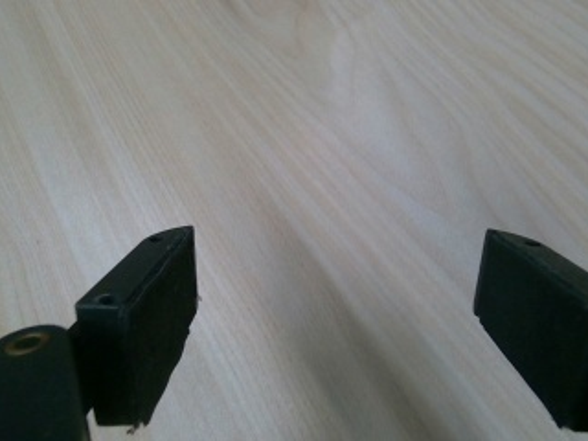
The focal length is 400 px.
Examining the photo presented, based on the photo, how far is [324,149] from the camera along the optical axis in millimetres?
163

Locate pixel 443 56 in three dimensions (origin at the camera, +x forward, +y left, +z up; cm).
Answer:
(17.0, -6.4, 7.1)

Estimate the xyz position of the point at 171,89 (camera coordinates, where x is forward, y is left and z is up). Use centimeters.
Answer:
(18.4, 5.6, 6.0)

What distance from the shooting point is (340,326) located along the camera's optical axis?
141mm

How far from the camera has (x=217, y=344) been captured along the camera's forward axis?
145 millimetres

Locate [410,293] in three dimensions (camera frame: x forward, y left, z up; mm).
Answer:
(141, -41, -26)

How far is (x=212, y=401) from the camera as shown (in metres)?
0.14

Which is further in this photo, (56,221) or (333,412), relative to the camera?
(56,221)

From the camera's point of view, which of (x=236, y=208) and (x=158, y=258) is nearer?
(x=158, y=258)

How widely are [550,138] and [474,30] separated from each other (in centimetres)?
5.9

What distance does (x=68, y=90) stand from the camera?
19.2 cm

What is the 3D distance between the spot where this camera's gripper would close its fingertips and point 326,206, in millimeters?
45

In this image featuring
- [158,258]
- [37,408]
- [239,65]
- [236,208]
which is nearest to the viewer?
[37,408]

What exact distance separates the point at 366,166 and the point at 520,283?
0.09 metres

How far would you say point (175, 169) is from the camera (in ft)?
0.56

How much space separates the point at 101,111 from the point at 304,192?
4.12 inches

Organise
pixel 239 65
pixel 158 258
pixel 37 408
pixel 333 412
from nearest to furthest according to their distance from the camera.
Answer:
pixel 37 408
pixel 158 258
pixel 333 412
pixel 239 65

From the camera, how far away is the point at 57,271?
162 mm

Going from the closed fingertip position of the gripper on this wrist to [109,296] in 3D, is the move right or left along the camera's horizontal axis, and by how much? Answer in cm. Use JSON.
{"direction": "left", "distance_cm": 4.0}

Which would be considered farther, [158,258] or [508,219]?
[508,219]

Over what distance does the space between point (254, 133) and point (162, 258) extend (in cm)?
10.1

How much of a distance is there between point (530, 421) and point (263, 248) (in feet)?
0.34

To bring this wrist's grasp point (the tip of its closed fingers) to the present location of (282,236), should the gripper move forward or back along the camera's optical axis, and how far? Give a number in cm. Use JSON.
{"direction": "forward", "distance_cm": 4.2}

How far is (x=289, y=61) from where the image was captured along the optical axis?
0.589 feet

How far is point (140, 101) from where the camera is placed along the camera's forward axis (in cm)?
18.4

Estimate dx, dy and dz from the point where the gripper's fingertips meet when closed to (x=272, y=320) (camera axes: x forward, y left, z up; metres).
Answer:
(0.032, 0.017, -0.030)

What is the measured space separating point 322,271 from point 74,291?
3.89 inches
